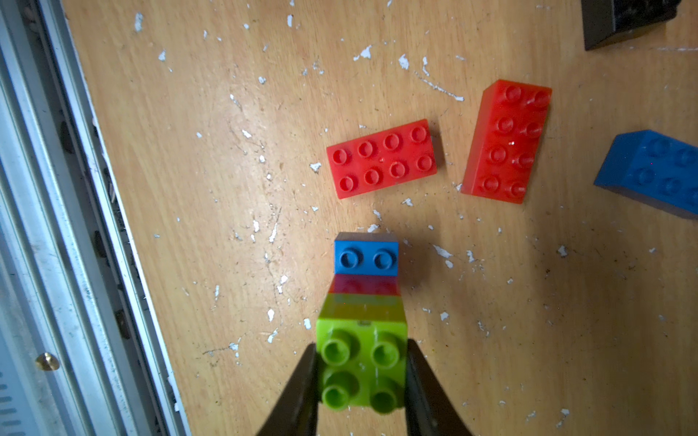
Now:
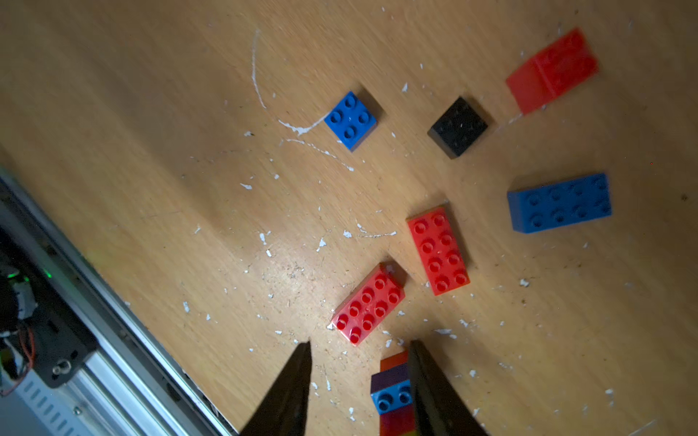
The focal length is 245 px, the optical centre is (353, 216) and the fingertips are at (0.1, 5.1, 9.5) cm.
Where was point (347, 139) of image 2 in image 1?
out of view
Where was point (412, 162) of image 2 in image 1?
[538, 21]
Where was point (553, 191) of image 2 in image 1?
[685, 154]
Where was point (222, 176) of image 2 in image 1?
out of view
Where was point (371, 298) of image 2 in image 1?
[394, 148]
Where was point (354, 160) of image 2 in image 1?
out of view
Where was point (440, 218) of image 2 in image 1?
[542, 102]
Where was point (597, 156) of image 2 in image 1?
out of view
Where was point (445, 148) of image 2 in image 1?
[590, 27]
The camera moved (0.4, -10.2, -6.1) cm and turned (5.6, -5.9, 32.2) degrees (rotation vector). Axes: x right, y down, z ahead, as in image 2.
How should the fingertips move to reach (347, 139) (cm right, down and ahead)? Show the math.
In image 1: out of view, so can't triangulate
Depth ~ 19.7 cm
Right of the camera ~ -0.5 cm
Down from the camera ~ -5.8 cm
From the fingertips = (right, down, depth) - fingertips = (-0.5, -5.8, 19.7) - (0.1, 5.1, 9.5) = (-0.6, -10.9, 10.2) cm
Between the fingers? no
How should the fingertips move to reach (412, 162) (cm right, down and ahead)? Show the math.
In image 1: (538, 21)
Lens distortion: small
Corrected for the turn = (538, 21) rotated by (-5.6, 5.9, -32.2) degrees = (434, -24)
Shift in y = -24 - 162 = -186 px
Pixels from centre = -24 - 216 = -240 px
Depth = (focal length * move down - pixels from centre * move ahead) / shift = (245 * (-10.2) - (-240) * (-6.1)) / (-186) = (-2499 - 1464) / (-186) = -3963 / (-186) = 21.3 cm
Right of the camera ~ 5.1 cm
Down from the camera ~ -4.3 cm
From the fingertips = (right, down, depth) - fingertips = (5.1, -4.3, 21.3) - (0.1, 5.1, 9.5) = (5.0, -9.4, 11.8) cm
Between the fingers? no
